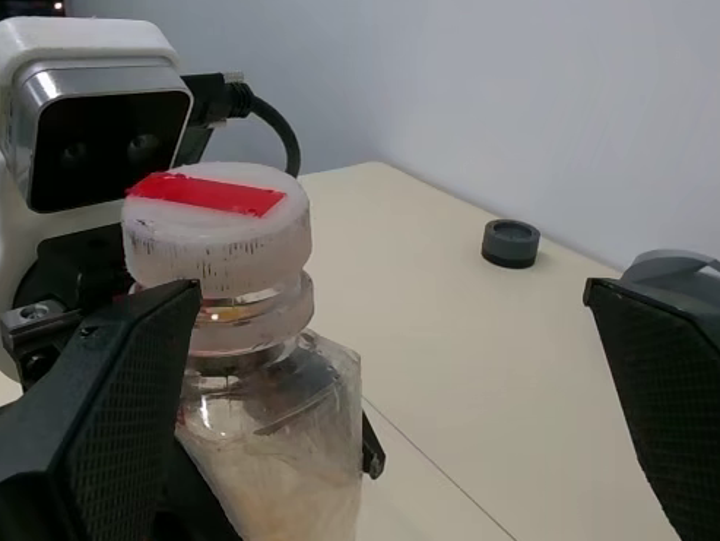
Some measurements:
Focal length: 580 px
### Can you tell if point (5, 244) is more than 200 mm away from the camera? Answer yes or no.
no

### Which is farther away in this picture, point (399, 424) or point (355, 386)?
Point (399, 424), I'd say.

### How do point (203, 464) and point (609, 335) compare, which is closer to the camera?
Point (609, 335), it seems.

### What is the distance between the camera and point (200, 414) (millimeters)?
The depth is 116 mm.

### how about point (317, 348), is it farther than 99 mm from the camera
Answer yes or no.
yes

